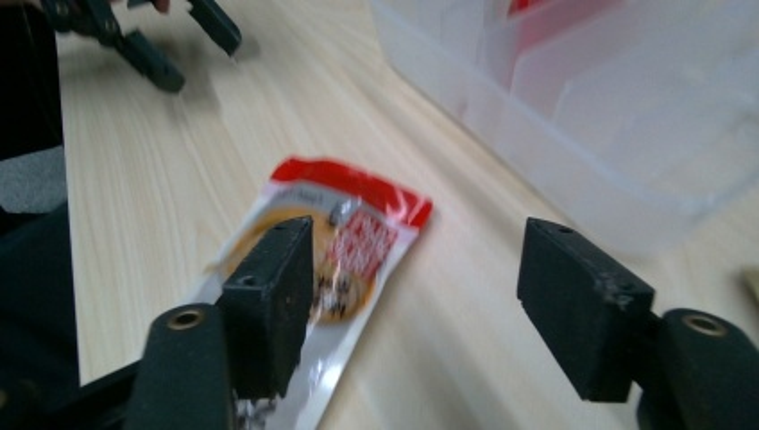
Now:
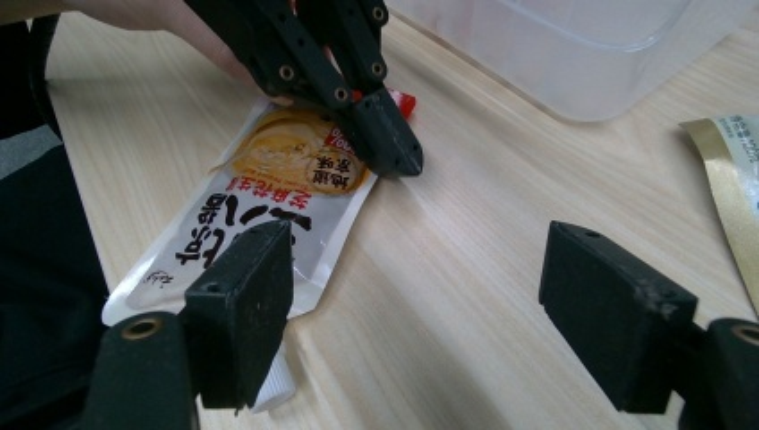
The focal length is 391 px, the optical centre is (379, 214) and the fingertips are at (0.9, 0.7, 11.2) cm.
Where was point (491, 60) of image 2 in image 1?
[520, 164]
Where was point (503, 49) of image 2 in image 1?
[534, 159]
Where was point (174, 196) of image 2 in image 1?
[166, 291]
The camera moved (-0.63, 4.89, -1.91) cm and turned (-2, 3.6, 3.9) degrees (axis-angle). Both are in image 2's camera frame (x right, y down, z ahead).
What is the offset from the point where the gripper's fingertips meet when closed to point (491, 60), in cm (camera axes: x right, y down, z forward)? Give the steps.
In image 1: (520, 164)
Lens distortion: small
With the camera's turn undone = (520, 164) rotated by (2, -3.6, -3.9) degrees = (489, 143)
Shift in y = 143 - 60 = 83 px
Pixels from centre = 143 - 214 = -71 px
Depth = (focal length * move down - pixels from centre * move ahead) / shift = (391 * 4.89 - (-71) * (-1.91)) / 83 = (1911.99 - 135.61) / 83 = 1776.38 / 83 = 21.4 cm
Right of the camera = (x - centre x) * depth / focal length = (491 - 379) * 21.4 / 391 = 6.1 cm
Down from the camera = (y - centre y) * depth / focal length = (60 - 214) * 21.4 / 391 = -8.4 cm
From the fingertips = (right, down, depth) - fingertips = (6.1, -8.4, 21.4) - (0.9, 0.7, 11.2) = (5.2, -9.1, 10.2) cm
Between the fingers? no
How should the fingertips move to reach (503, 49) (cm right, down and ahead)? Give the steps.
In image 1: (534, 159)
Lens distortion: small
With the camera's turn undone = (534, 159) rotated by (2, -3.6, -3.9) degrees = (503, 137)
Shift in y = 137 - 49 = 88 px
Pixels from centre = 137 - 214 = -77 px
Depth = (focal length * move down - pixels from centre * move ahead) / shift = (391 * 4.89 - (-77) * (-1.91)) / 88 = (1911.99 - 147.07) / 88 = 1764.92 / 88 = 20.1 cm
Right of the camera = (x - centre x) * depth / focal length = (503 - 379) * 20.1 / 391 = 6.4 cm
Down from the camera = (y - centre y) * depth / focal length = (49 - 214) * 20.1 / 391 = -8.5 cm
From the fingertips = (right, down, depth) - fingertips = (6.4, -8.5, 20.1) - (0.9, 0.7, 11.2) = (5.5, -9.2, 8.9) cm
Between the fingers? no
